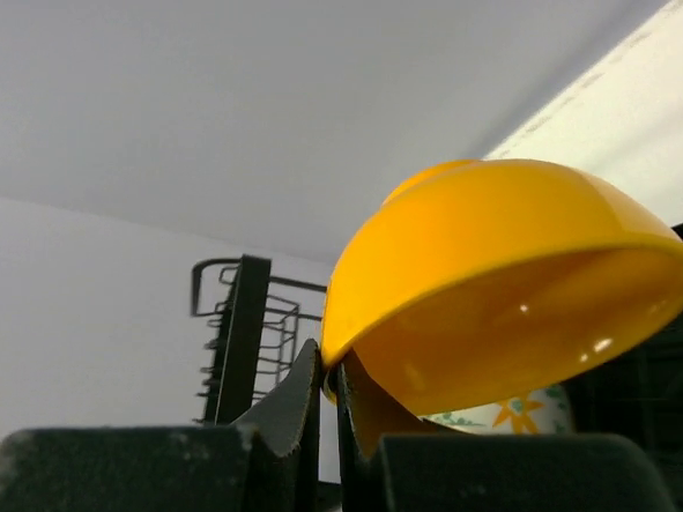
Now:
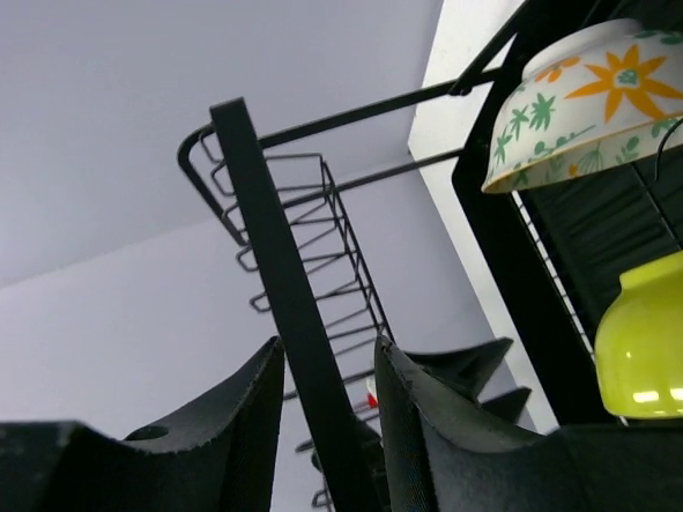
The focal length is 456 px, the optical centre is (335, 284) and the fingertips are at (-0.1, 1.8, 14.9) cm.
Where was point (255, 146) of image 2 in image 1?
[264, 292]
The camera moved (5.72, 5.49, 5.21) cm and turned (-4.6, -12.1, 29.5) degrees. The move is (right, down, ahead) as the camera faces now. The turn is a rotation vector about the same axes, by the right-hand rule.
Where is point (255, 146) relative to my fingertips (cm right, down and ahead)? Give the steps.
Match in image 1: (264, 292)
Lens distortion: small
Without the rotation = (264, 292) rotated by (4.6, 12.1, -29.5) degrees = (361, 266)
Disparity in y = 266 − 146 = 120 px
Pixels from centre = 266 − 284 = -18 px
Depth = (focal length × move down − pixels from centre × move ahead) / disparity = (456 × 5.49 − (-18) × 5.21) / 120 = (2503.44 − (-93.78)) / 120 = 2597.22 / 120 = 21.6 cm
Right of the camera = (x − centre x) × depth / focal length = (255 − 335) × 21.6 / 456 = -3.8 cm
Down from the camera = (y − centre y) × depth / focal length = (146 − 284) × 21.6 / 456 = -6.5 cm
From the fingertips = (right, down, depth) − fingertips = (-3.8, -6.5, 21.6) − (-0.1, 1.8, 14.9) = (-3.7, -8.3, 6.7) cm
Between the fingers? no
